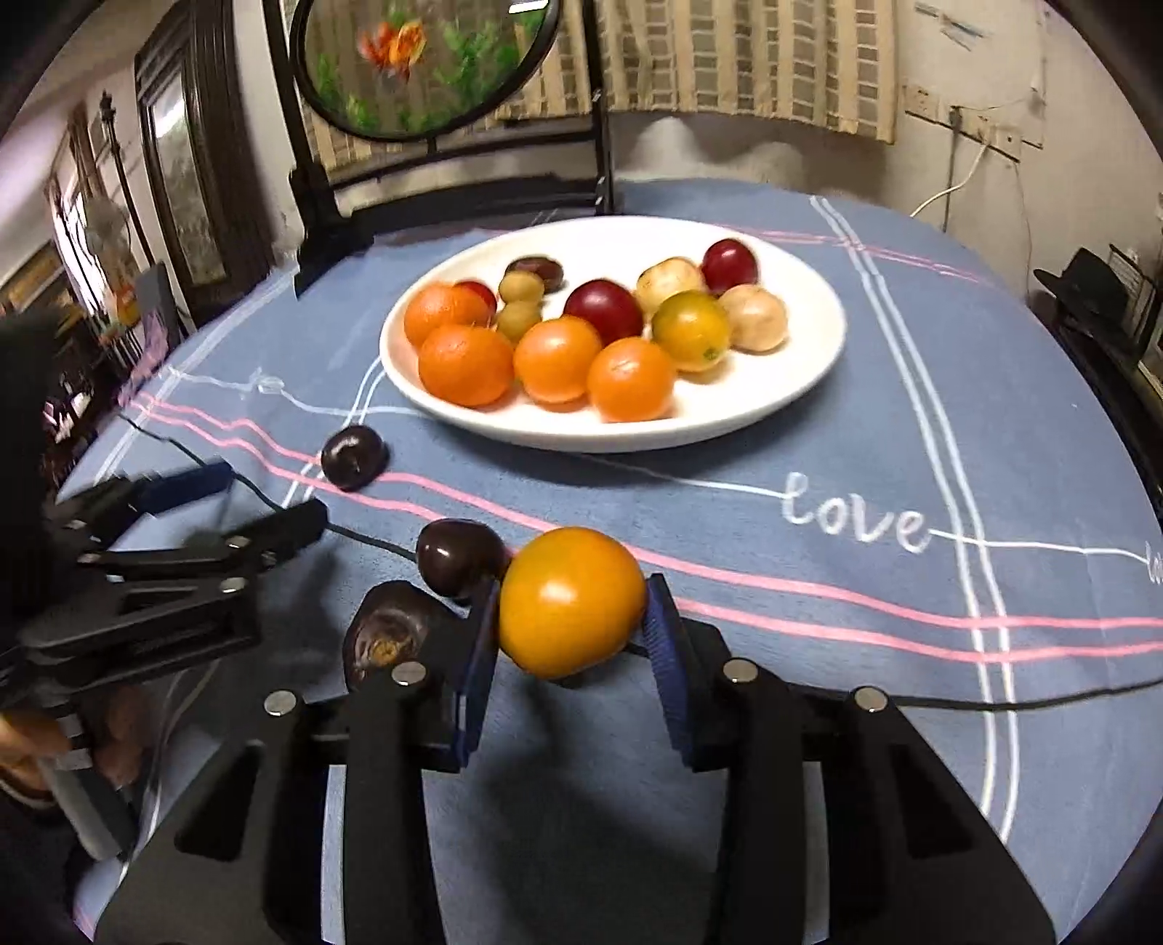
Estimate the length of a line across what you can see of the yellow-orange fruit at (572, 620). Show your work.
Actual size ≈ 3.9 cm
Edges: (572, 526), (572, 674)
Size in the image = 674 - 526 = 148 px
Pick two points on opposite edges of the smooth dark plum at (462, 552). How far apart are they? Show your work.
Actual size ≈ 2.8 cm
Edges: (424, 580), (493, 530)
Size in the image = sqrt((493 - 424)^2 + (580 - 530)^2) = 85 px
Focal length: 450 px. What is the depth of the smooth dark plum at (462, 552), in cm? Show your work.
Depth = focal length * actual size / size in the image = 450 * 2.8 / 85 = 14.8 cm
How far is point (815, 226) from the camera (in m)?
0.32
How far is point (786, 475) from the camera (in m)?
0.16
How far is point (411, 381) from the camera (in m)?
0.19
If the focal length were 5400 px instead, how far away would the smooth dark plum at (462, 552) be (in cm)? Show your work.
Depth = focal length * actual size / size in the image = 5400 * 2.8 / 85 = 177.9 cm
